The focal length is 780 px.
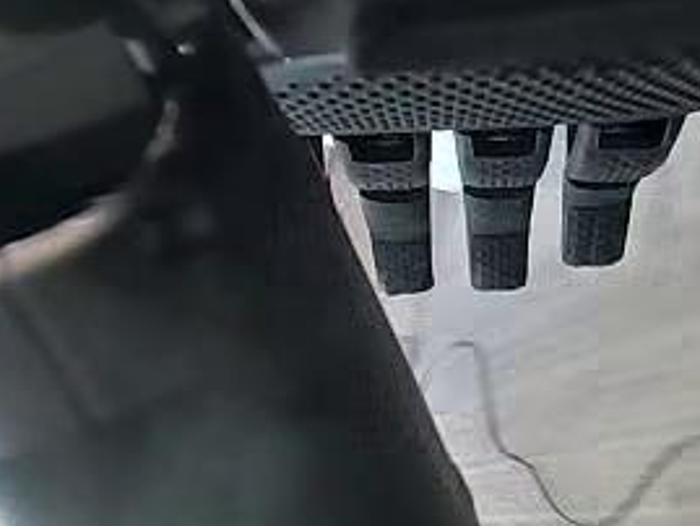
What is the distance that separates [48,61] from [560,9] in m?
0.03

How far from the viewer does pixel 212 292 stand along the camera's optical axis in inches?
2.02

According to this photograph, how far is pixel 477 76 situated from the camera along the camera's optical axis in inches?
3.46

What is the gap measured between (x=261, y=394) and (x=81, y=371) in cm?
1.1

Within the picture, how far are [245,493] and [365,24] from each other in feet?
0.11

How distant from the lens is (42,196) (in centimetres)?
5.3

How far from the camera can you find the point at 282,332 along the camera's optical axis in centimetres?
5.3

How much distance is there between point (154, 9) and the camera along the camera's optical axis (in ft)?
0.17

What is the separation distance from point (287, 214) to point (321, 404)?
0.043 ft

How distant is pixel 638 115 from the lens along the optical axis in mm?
93

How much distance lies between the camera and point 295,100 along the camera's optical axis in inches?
3.50

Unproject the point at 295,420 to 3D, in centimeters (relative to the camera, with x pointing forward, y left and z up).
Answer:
(5.4, 0.4, -1.1)

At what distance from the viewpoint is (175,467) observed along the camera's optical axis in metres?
0.05

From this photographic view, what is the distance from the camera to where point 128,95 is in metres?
0.05

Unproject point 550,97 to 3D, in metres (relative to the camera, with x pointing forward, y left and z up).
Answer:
(0.089, -0.023, 0.019)

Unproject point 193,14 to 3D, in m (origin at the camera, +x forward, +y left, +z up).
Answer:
(0.053, 0.010, 0.016)
